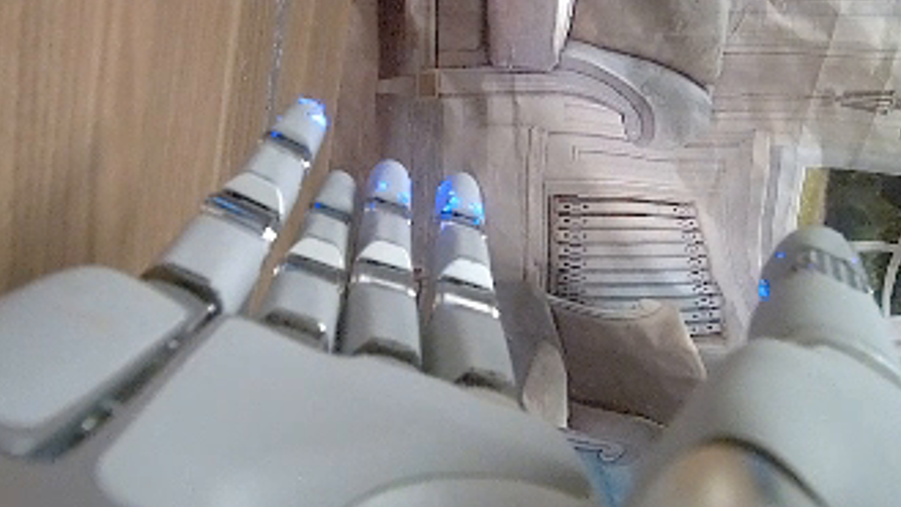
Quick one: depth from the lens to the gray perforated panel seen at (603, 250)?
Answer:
61.2 cm.
